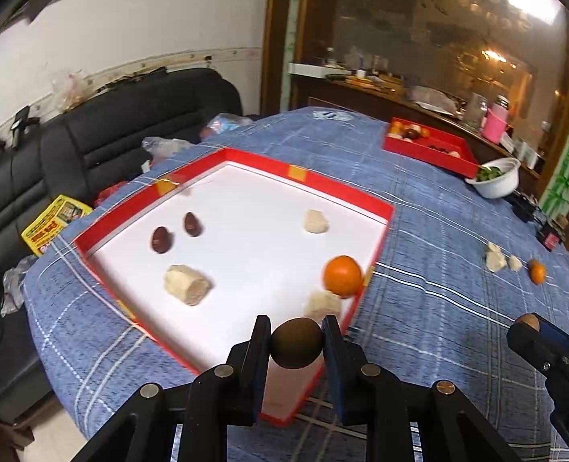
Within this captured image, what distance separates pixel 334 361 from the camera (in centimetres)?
8.1

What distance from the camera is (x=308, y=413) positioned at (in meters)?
0.129

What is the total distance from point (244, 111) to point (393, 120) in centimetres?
110.6

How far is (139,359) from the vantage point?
141mm

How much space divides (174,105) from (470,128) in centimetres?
125.9

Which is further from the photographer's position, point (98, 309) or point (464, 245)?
point (464, 245)

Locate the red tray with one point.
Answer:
[384,233]

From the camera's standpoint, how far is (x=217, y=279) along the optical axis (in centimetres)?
20.5

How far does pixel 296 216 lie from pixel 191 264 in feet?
0.422

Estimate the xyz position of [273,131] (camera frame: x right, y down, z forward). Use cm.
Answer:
(-2.5, -21.5, 50.2)

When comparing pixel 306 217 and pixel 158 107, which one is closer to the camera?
pixel 306 217

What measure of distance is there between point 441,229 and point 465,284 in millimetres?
94

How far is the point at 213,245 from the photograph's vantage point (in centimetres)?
23.6

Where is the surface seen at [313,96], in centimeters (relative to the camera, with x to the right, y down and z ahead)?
(13.7, -66.9, 108.6)

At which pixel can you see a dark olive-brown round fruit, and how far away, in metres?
(297,348), 0.099 metres

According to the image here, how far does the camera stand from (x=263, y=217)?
0.275 m

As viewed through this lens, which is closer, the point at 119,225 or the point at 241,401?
the point at 241,401

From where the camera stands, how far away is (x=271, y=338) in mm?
103

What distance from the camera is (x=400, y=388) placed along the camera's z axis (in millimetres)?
61
